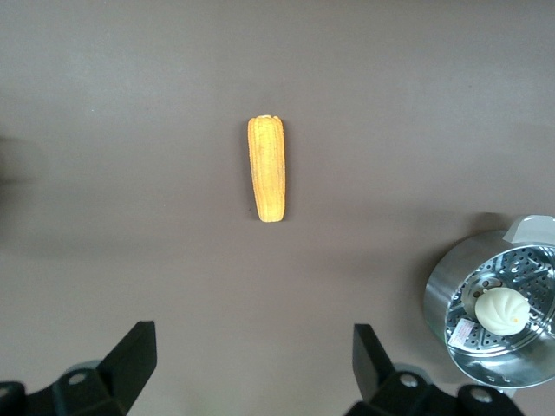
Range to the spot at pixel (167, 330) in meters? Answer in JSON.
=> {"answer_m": 0.578}
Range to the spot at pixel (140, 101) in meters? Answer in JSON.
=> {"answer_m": 0.490}
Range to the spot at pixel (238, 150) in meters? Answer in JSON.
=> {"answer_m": 0.509}
